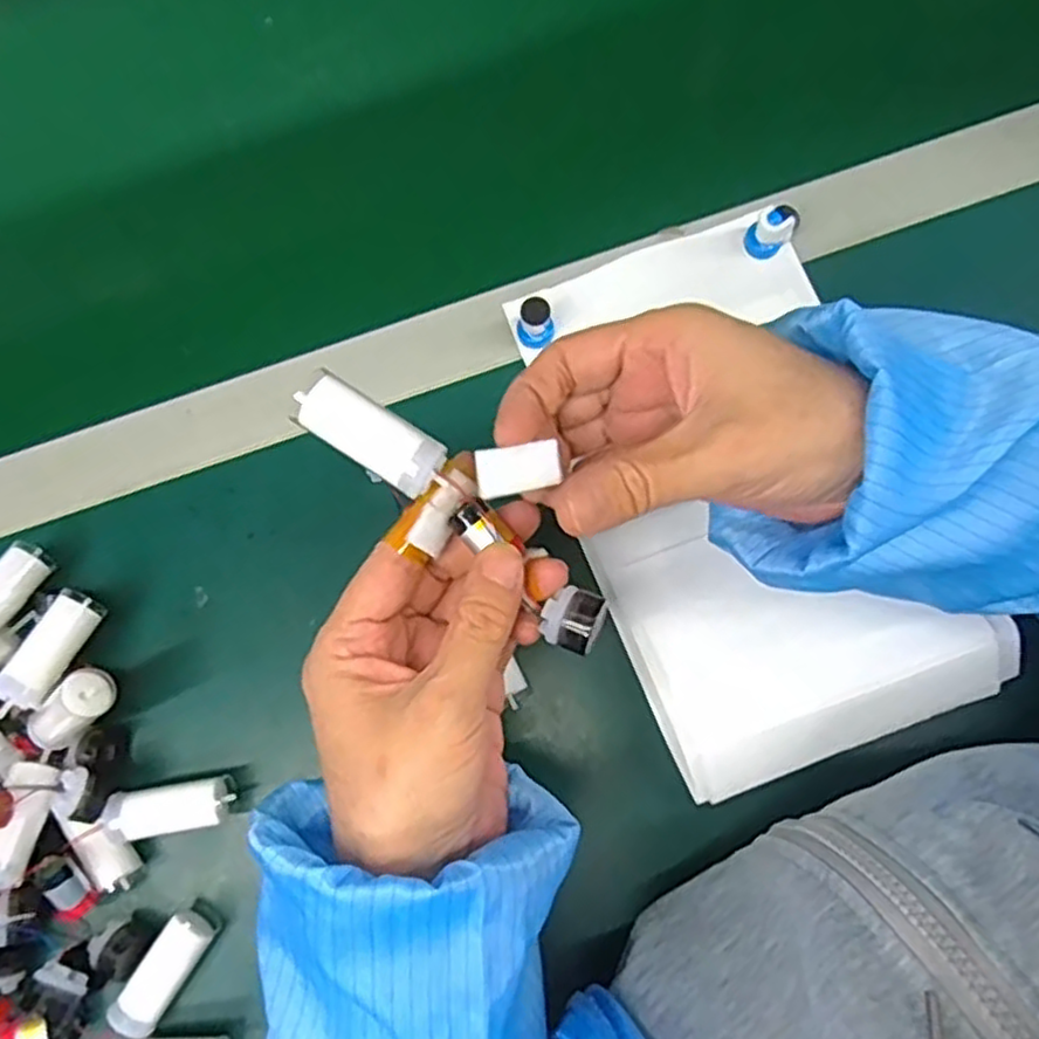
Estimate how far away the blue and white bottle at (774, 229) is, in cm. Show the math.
Endpoints: (793, 207), (749, 256)
Actual size ≈ 3.3 cm
Size in the image = √((793 - 749)² + (256 - 207)²) = 66 px
Focal length ≈ 800 px
Depth = focal length · actual size / size in the image = 800 · 3.3 / 66 = 40.0 cm
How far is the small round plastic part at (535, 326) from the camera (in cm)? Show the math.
Endpoints: (535, 295), (535, 350)
Actual size ≈ 2.7 cm
Size in the image = 350 - 295 = 55 px
Depth = focal length · actual size / size in the image = 800 · 2.7 / 55 = 39.3 cm
